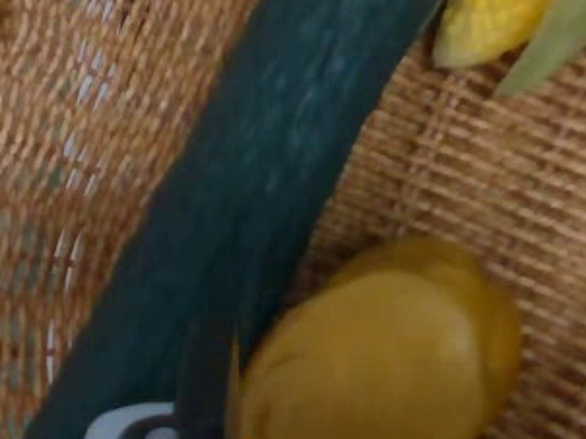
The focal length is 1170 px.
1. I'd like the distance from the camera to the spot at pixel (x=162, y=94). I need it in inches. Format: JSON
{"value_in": 12.1}
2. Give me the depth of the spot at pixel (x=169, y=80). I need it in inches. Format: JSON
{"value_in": 12.1}
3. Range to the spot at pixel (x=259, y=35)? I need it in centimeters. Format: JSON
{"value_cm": 25.4}
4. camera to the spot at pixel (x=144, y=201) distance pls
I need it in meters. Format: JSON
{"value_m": 0.307}
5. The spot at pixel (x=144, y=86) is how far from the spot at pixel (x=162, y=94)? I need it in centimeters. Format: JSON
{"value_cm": 0.5}
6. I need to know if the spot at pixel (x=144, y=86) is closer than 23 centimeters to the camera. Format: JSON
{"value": false}
